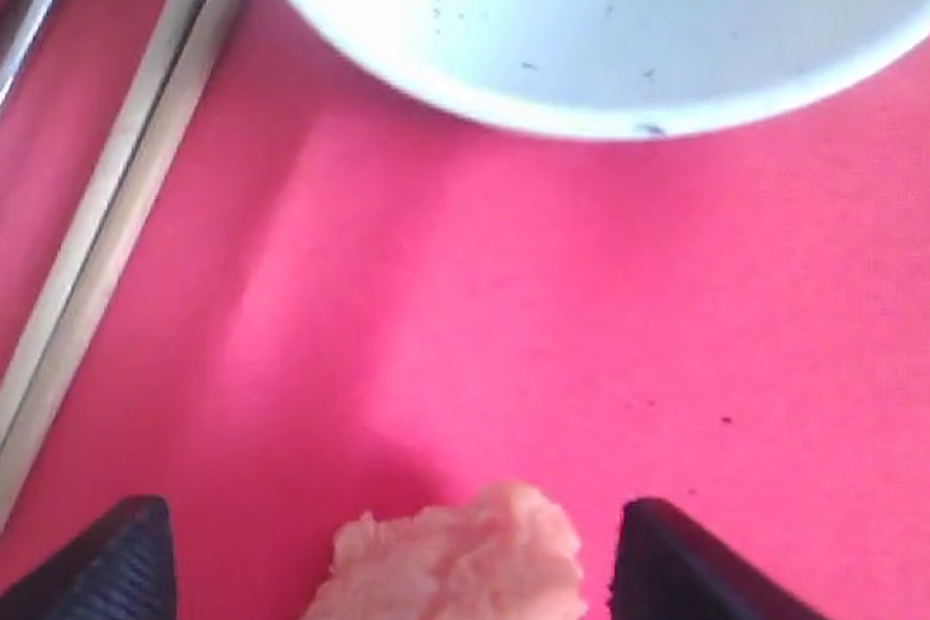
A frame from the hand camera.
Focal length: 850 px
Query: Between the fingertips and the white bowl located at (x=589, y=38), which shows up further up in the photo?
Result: the white bowl located at (x=589, y=38)
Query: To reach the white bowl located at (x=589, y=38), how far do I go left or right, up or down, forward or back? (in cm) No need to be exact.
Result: 4 cm right, 7 cm up, 8 cm forward
